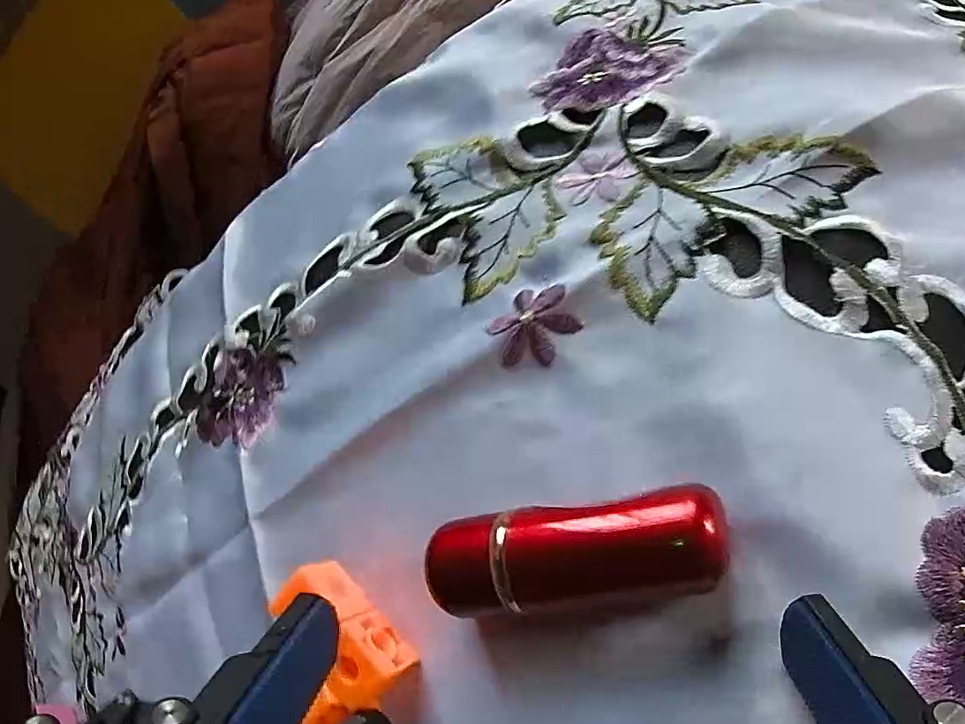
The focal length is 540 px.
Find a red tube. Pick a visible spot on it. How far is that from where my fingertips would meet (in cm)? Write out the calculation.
Where the fingertips would meet: at (563, 589), depth: about 12.9 cm
Red tube: at (576, 551), depth: about 11.6 cm
Forward = object depth - fingertip depth = 11.6 - 12.9 = -1.3 cm
Right of the fingertips: about 0.3 cm
Down from the fingertips: about -1.2 cm
Distance = sqrt(forward^2 + right^2 + down^2) = sqrt((-1.3)^2 + 0.3^2 + (-1.2)^2) = 1.8 cm
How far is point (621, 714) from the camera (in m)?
0.120
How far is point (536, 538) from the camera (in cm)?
12.0
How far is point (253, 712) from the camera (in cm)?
7.1
